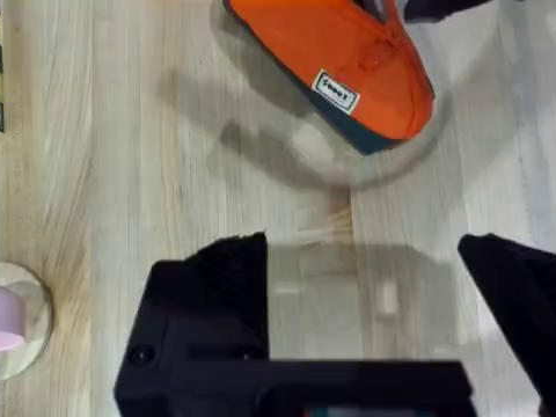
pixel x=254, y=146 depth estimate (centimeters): 36.8
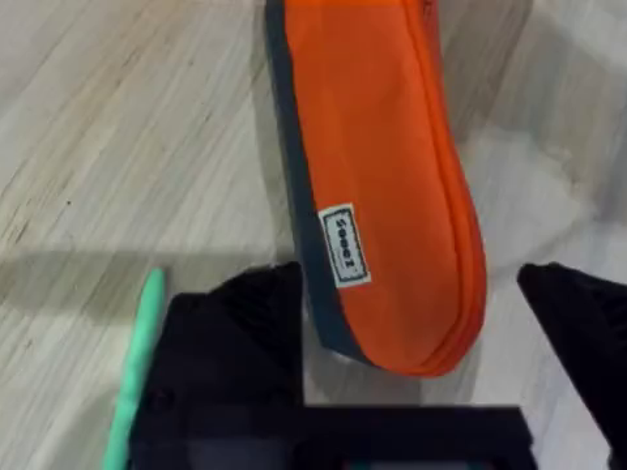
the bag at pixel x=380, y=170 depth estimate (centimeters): 19.5
